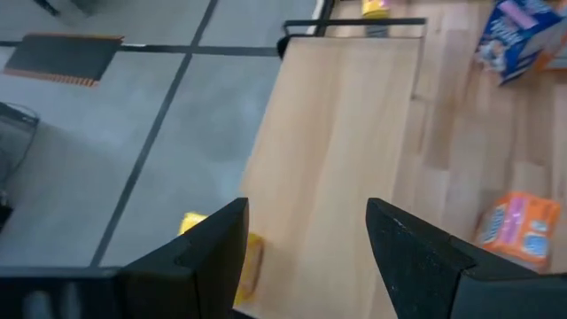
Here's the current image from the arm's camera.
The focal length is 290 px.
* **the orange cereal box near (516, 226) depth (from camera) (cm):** 30.1
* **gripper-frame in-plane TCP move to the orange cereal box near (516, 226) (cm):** 23.5 to the right and 11.2 down
